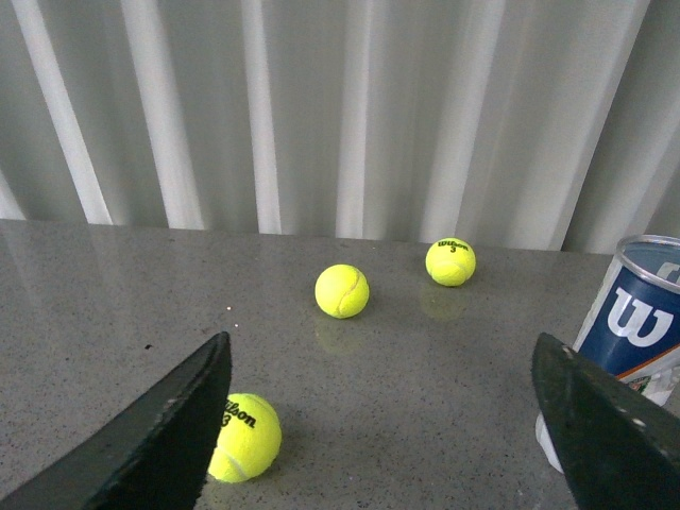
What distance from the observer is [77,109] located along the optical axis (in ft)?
1.943

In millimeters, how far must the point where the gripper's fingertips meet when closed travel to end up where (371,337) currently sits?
405

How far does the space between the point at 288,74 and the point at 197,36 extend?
126 millimetres

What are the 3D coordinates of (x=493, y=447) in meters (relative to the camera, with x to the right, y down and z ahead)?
(0.139, 0.169, 0.381)

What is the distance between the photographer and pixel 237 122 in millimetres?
613

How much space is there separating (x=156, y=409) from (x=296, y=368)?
0.386m

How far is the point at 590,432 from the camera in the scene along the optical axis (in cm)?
8.0

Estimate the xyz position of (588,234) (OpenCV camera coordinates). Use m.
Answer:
(0.410, -0.045, 0.695)

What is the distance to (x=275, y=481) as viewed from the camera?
33.8 cm

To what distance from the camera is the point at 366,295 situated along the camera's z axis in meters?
0.510

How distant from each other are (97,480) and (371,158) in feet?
1.957

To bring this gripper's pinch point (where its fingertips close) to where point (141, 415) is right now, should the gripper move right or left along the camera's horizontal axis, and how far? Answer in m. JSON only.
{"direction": "left", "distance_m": 0.042}

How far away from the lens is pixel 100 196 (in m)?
0.664

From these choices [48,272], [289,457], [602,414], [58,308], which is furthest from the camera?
[48,272]

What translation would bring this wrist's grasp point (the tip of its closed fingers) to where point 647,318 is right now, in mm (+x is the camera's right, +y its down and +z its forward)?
(172, 12, 146)

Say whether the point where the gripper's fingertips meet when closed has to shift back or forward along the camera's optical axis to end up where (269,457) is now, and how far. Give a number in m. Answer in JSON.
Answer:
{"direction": "forward", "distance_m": 0.218}

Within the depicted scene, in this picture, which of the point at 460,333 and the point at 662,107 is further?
the point at 662,107

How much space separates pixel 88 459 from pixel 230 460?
270mm

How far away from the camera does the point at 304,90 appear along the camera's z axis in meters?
0.585

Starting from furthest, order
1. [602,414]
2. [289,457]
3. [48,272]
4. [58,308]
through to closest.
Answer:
[48,272], [58,308], [289,457], [602,414]

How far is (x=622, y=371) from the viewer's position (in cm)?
27.2

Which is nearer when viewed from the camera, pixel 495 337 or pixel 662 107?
pixel 495 337

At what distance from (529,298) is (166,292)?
49.2 cm

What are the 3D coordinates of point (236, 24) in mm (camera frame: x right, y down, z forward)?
(-133, -304, 541)

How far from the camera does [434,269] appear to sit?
58.7 centimetres

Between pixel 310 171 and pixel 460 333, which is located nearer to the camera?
pixel 460 333

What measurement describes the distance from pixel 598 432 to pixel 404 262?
0.580 metres
